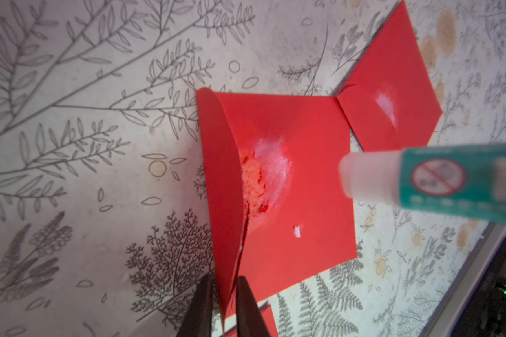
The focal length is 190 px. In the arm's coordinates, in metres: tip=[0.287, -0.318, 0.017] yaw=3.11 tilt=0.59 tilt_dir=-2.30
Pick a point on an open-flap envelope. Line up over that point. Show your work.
Open-flap envelope: pixel (275, 141)
Going straight down, the gripper lands at: (229, 282)
Offset right in the image ≈ 0.029 m
Offset up in the image ≈ 0.068 m
Image right, in the arm's axes = (cos(yaw), sin(yaw)) = (cos(3.11), sin(3.11)) = (-1.000, 0.032)
Image up, in the arm's axes = (-sin(yaw), cos(yaw)) = (-0.032, -1.000)
Move = offset right × image right + offset up × image up = 0.029 × (-1.000, 0.032) + 0.068 × (-0.032, -1.000) = (-0.031, -0.067) m
Goal = tip + move = (0.287, -0.318) + (-0.031, -0.067) = (0.256, -0.385) m
Length of the move = √((-0.031)² + (-0.067)²) = 0.074 m
Lined up before the move (within 0.02 m)? 0.074 ≥ 0.02, so no
